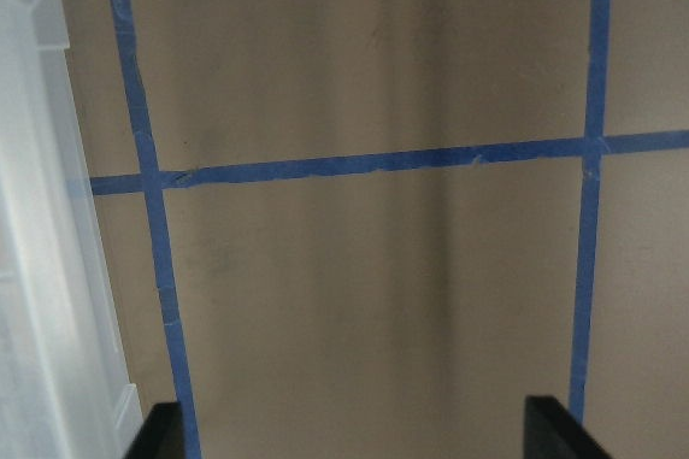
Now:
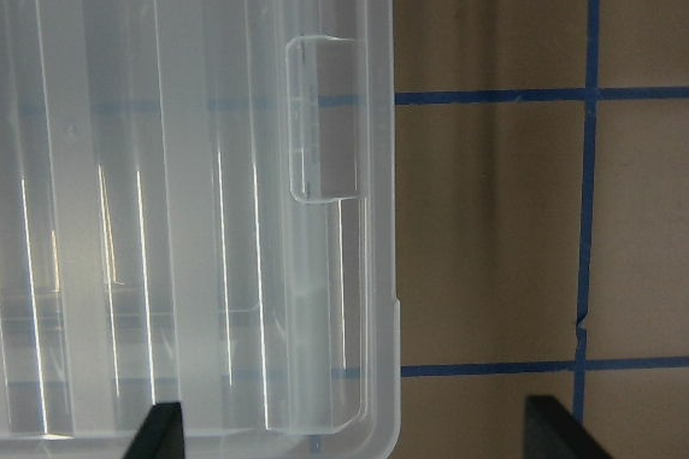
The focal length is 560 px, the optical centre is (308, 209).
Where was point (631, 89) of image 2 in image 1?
[657, 136]
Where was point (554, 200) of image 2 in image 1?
[535, 303]
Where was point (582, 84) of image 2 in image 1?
[579, 132]
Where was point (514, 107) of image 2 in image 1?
[473, 172]
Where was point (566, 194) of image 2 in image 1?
[553, 293]
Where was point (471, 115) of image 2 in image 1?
[406, 187]
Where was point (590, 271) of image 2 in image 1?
[586, 394]
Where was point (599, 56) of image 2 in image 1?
[608, 86]
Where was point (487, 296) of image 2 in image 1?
[438, 434]
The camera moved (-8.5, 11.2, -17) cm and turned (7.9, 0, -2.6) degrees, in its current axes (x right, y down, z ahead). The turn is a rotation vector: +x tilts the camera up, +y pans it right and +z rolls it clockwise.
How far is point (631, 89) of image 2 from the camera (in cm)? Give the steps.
In image 1: (657, 136)
Lens distortion: small
Corrected for the turn = (657, 136) rotated by (-7.9, 0, 2.6) degrees = (656, 229)
Parallax in y = 229 - 89 = 140 px
Pixels from centre = 229 - 209 = 20 px
Depth = (focal length * move down - pixels from centre * move ahead) / parallax = (560 * 11.2 - 20 * (-17)) / 140 = (6272 - (-340)) / 140 = 6612 / 140 = 47.2 cm
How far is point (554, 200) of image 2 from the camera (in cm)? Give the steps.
In image 1: (535, 303)
Lens distortion: small
Corrected for the turn = (535, 303) rotated by (-7.9, 0, 2.6) degrees = (536, 396)
Parallax in y = 396 - 200 = 196 px
Pixels from centre = 396 - 209 = 187 px
Depth = (focal length * move down - pixels from centre * move ahead) / parallax = (560 * 11.2 - 187 * (-17)) / 196 = (6272 - (-3179)) / 196 = 9451 / 196 = 48.2 cm
